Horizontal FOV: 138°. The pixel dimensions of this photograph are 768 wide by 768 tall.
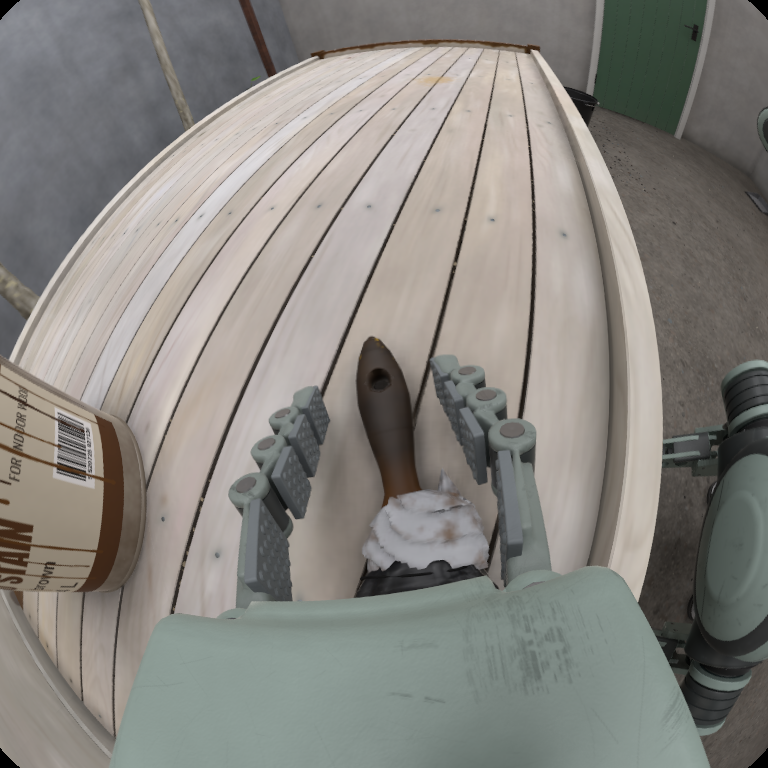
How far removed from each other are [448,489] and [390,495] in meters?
0.03

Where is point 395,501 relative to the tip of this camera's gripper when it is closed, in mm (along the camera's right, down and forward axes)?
(8, 46, -4)

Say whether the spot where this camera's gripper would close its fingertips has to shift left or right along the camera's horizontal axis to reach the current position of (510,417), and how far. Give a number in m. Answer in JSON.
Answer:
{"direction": "right", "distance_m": 0.075}

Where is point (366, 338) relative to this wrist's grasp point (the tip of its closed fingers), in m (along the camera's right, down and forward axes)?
(-0.009, -0.040, 0.058)

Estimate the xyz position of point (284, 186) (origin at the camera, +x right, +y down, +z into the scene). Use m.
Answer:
(-0.117, -0.232, 0.313)

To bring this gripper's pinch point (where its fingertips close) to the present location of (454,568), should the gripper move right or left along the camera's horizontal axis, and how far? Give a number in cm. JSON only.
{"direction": "right", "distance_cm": 3.4}

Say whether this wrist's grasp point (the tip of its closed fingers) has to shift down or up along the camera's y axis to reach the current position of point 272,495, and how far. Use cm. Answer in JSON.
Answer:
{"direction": "down", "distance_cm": 2.6}

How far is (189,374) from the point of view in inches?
8.77

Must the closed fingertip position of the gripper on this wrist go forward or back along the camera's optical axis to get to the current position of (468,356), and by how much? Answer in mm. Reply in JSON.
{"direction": "forward", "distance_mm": 42}

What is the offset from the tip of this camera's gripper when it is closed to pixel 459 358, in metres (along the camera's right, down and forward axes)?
(0.049, -0.026, 0.042)

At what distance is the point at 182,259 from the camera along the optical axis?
29.4cm

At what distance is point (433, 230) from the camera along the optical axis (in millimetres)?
241

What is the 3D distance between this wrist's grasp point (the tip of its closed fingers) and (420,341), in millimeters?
68

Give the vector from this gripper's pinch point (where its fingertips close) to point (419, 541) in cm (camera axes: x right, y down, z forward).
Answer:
(1.9, 6.1, -1.7)

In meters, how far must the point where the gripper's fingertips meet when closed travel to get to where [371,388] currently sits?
0.03

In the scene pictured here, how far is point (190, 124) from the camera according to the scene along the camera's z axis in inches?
41.02

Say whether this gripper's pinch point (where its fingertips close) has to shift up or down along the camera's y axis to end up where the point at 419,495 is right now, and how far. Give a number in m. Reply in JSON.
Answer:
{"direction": "down", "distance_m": 0.042}

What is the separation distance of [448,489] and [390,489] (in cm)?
2.9

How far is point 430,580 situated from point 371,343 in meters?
0.13

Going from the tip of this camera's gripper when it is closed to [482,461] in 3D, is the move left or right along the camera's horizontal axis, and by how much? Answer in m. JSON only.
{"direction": "right", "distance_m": 0.034}
